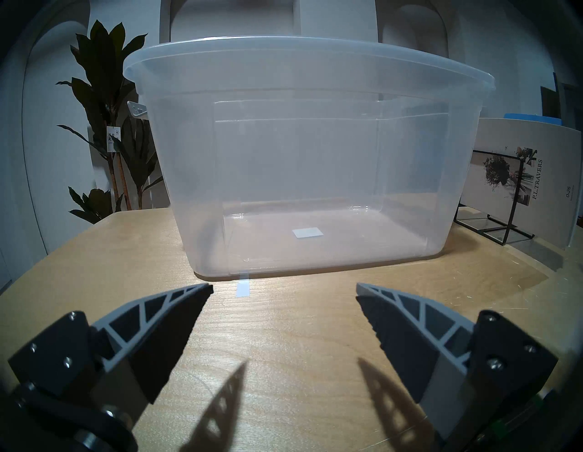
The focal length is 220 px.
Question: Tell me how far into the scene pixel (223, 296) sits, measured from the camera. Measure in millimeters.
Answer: 225 mm.

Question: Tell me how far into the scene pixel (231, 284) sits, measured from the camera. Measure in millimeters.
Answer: 245 mm.

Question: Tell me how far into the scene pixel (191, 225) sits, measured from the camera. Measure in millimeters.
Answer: 225 mm.

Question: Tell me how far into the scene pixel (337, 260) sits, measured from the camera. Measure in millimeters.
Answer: 264 mm.

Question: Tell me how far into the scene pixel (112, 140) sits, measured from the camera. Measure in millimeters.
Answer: 925 mm.

